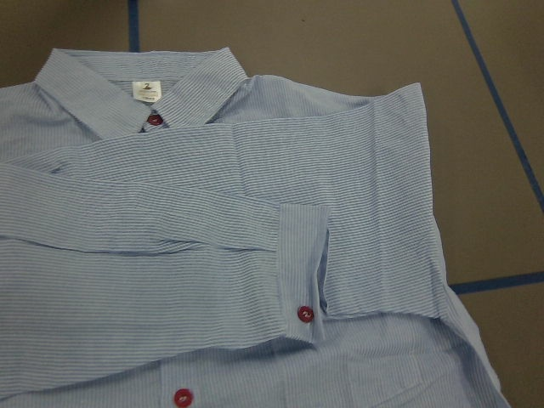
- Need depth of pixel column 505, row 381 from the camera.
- approx. 33.4cm
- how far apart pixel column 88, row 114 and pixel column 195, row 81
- approx. 10.5cm
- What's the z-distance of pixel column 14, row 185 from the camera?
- approx. 32.1cm
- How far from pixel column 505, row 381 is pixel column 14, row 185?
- approx. 44.0cm
